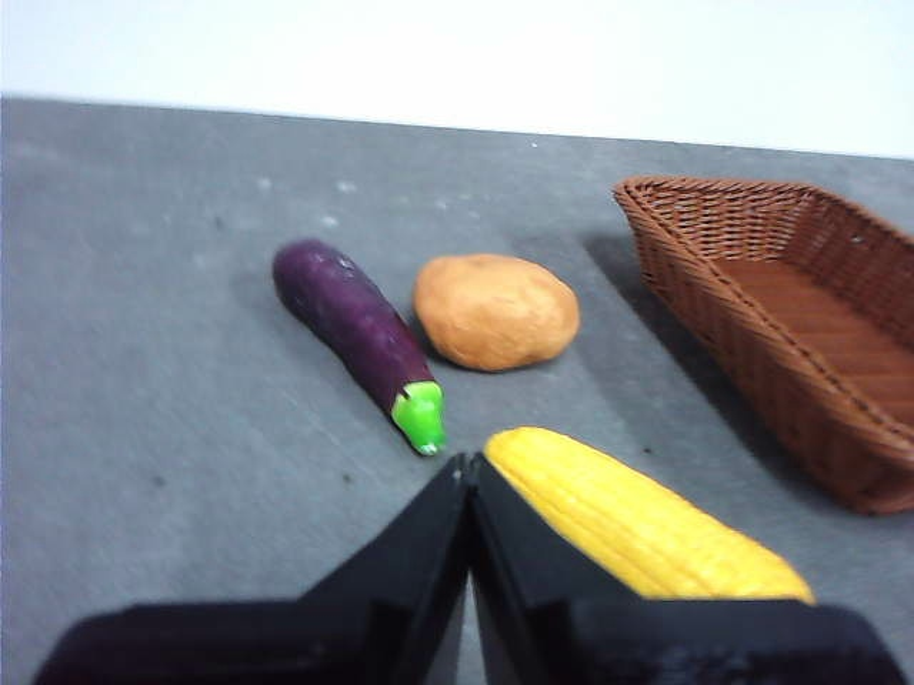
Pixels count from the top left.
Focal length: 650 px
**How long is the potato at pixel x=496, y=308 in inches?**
approx. 3.5 inches

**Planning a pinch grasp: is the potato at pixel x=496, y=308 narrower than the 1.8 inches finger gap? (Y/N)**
N

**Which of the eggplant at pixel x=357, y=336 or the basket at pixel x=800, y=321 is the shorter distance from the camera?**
the eggplant

